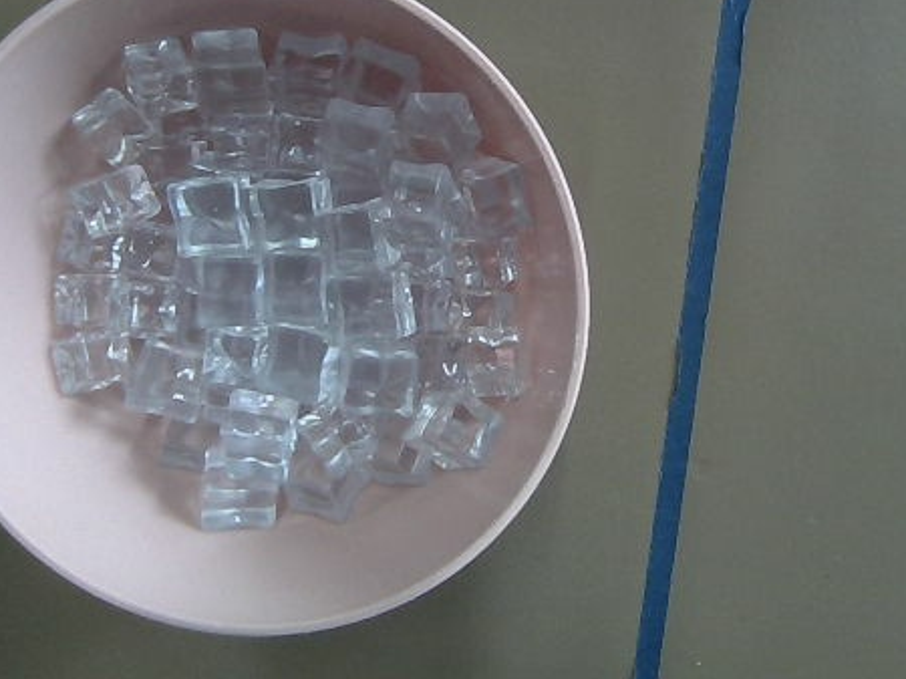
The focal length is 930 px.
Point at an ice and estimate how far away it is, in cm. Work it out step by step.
Position in the image: (111, 200)
Edge pixels: (80, 216), (150, 184)
Apparent size = sqrt((150 - 80)**2 + (216 - 184)**2) = 77 px
Physical size ~ 2.7 cm
Distance = focal length * physical size / apparent size = 930 * 2.7 / 77 = 32.6 cm
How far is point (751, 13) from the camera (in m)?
0.350
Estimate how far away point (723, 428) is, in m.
0.366
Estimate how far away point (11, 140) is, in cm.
29.1
